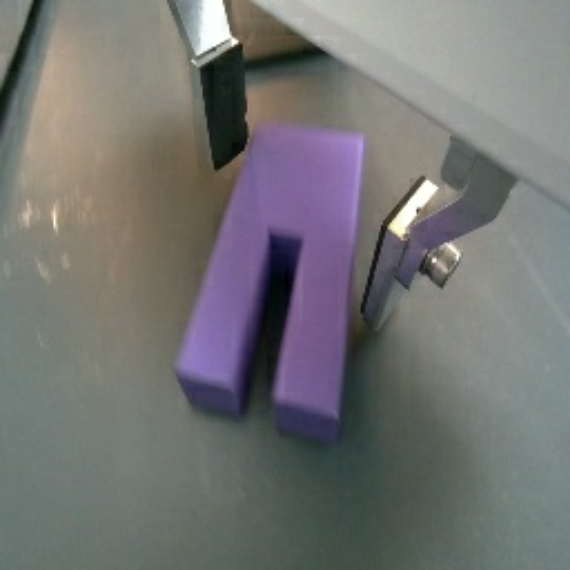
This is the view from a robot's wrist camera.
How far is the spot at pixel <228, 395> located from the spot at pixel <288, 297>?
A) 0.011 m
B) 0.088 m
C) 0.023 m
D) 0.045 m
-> D)
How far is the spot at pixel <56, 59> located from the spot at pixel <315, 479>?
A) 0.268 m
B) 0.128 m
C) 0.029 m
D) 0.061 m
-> A)
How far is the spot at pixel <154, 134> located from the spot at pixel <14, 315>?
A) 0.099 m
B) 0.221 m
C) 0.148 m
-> A)
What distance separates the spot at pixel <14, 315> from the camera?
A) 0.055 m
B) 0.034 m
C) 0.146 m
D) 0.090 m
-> C)
